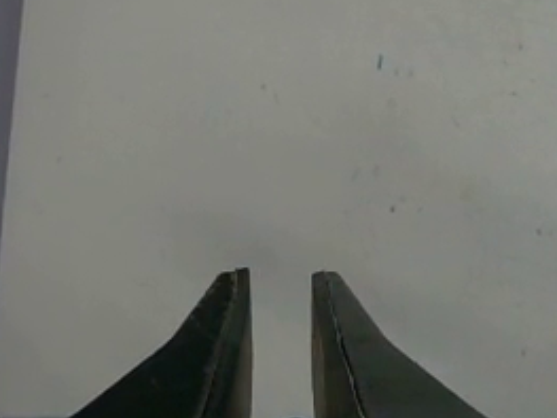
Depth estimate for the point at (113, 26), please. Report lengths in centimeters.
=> Estimated at 52.2 centimeters.
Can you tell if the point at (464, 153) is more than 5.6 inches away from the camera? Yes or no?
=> yes
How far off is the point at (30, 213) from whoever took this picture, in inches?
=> Roughly 24.5 inches from the viewpoint.
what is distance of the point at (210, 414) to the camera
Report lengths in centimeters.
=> It's roughly 8.5 centimeters from the lens.
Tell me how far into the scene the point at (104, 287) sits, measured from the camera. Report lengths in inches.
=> Somewhere near 21.5 inches.
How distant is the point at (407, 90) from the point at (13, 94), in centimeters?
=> Straight line: 42.8 centimeters.
